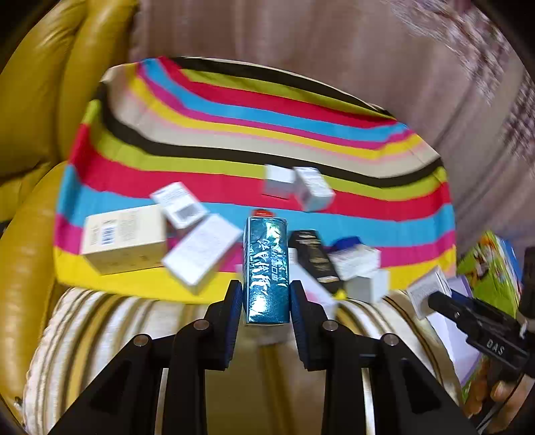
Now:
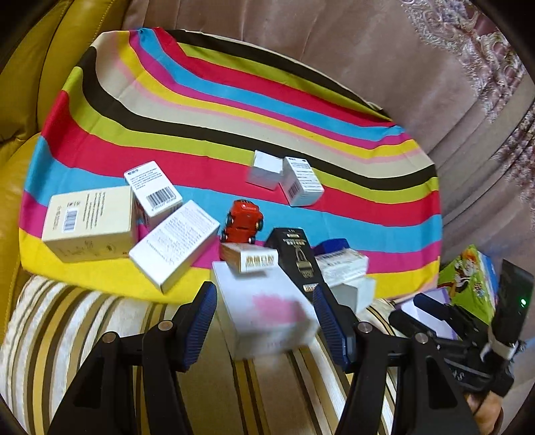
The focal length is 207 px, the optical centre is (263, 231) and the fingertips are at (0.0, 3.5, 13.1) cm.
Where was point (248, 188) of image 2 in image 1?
[264, 199]
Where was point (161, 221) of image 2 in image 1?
[189, 232]
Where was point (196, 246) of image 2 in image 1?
[221, 251]
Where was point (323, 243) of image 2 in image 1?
[336, 241]
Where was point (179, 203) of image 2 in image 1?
[203, 216]
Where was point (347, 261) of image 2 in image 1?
[360, 255]
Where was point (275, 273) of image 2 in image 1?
[293, 270]
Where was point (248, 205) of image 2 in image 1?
[265, 213]
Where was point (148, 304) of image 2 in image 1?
[182, 305]
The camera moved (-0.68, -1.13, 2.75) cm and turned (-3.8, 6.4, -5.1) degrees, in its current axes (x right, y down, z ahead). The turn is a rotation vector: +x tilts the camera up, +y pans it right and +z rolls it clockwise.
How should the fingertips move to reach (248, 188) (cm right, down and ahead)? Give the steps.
In image 1: (264, 199)
Lens distortion: small
Corrected for the turn = (264, 199) rotated by (3.8, -6.4, 5.1) degrees = (244, 184)
Shift in x = 244 − 248 = -4 px, too small to triangulate
Depth ≈ 28.5 cm
Right of the camera = (x − centre x) × depth ÷ focal length = (248 − 263) × 28.5 ÷ 207 = -2.1 cm
Down from the camera = (y − centre y) × depth ÷ focal length = (188 − 231) × 28.5 ÷ 207 = -5.9 cm
From the fingertips = (right, down, depth) − fingertips = (-2.1, -5.9, 28.5) − (0.0, 3.5, 13.1) = (-2.1, -9.4, 15.4) cm
Between the fingers? no
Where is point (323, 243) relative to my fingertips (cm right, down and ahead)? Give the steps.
In image 1: (336, 241)
Lens distortion: too large to triangulate
Depth ≈ 24.8 cm
Right of the camera ≈ 7.4 cm
Down from the camera ≈ 1.5 cm
From the fingertips = (right, down, depth) − fingertips = (7.4, 1.5, 24.8) − (0.0, 3.5, 13.1) = (7.4, -2.0, 11.7) cm
Between the fingers? no
